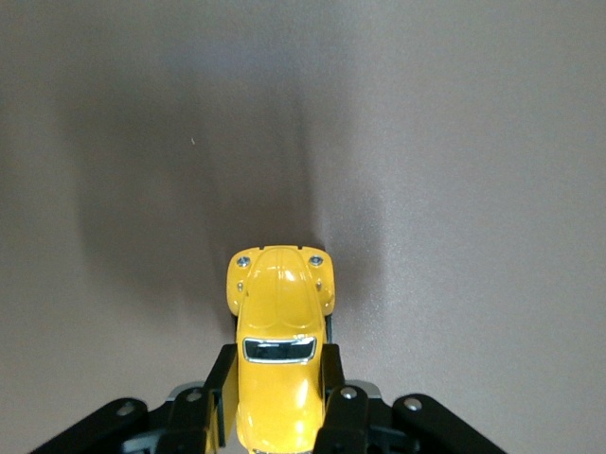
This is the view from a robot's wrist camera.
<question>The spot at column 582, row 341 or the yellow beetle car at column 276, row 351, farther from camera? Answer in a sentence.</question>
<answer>The spot at column 582, row 341 is further.</answer>
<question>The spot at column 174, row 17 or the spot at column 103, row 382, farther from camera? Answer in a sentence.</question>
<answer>The spot at column 103, row 382 is further.</answer>
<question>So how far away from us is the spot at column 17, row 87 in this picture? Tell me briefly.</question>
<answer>Close to 0.161 m.</answer>
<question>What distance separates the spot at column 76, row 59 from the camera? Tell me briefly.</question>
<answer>About 0.159 m.</answer>
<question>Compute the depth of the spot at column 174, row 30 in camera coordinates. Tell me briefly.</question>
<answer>Close to 0.157 m.</answer>
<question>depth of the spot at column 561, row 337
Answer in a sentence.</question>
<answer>I'd estimate 0.178 m.</answer>
